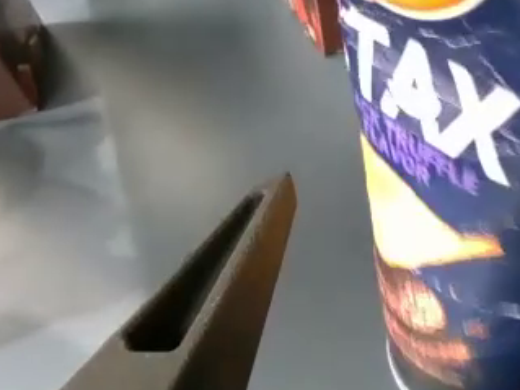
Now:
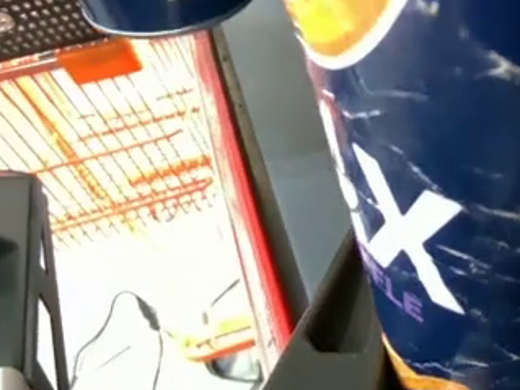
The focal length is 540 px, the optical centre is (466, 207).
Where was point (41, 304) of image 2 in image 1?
out of view
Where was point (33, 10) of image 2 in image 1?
out of view
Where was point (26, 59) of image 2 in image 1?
out of view
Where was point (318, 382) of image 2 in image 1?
on the gripper
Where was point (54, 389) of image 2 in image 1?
out of view
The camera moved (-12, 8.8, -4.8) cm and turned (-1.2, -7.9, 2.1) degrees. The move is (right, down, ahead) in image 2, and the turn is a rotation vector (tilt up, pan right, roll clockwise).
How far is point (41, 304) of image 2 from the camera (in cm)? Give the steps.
In image 1: out of view, so can't triangulate
Depth by eye ≈ 40.1 cm
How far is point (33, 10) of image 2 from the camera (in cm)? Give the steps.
In image 1: out of view, so can't triangulate
Depth by eye ≈ 62.4 cm
